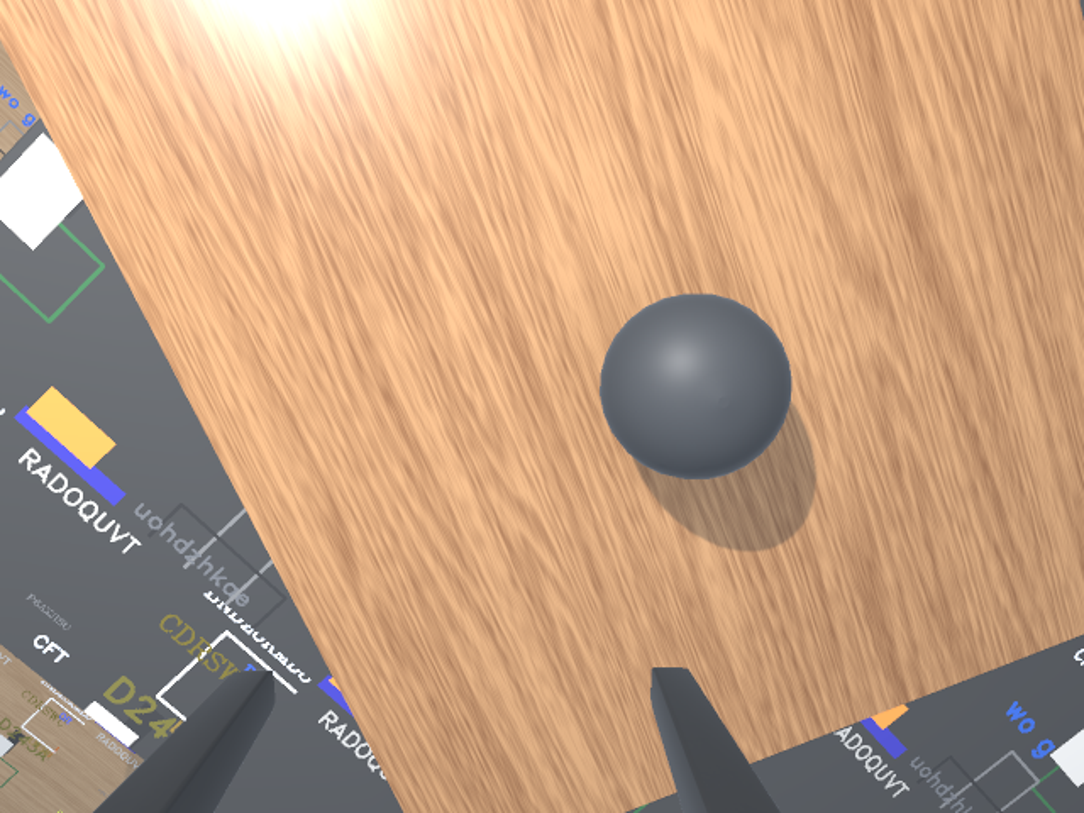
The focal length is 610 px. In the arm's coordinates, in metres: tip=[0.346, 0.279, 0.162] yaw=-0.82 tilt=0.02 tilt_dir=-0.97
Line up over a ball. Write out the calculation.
Ball: at (695, 387)
Going straight down, the gripper lands at: (492, 458)
Offset right in the picture ≈ 0.064 m
Offset up in the picture ≈ 0.040 m
Picture right, in the arm's axes = (cos(yaw), sin(yaw)) = (cos(-0.82), sin(-0.82)) = (0.682, -0.731)
Picture up, in the arm's axes = (-sin(yaw), cos(yaw)) = (0.731, 0.682)
Move = offset right · picture right + offset up · picture up = 0.064 · (0.682, -0.731) + 0.040 · (0.731, 0.682) = (0.073, -0.020) m
Goal = tip + move = (0.346, 0.279) + (0.073, -0.020) = (0.419, 0.259) m
Distance to move = √(0.073² + (-0.020)²) = 0.076 m
Lined up before moving (within 0.02 m)? 0.076 ≥ 0.02, so no
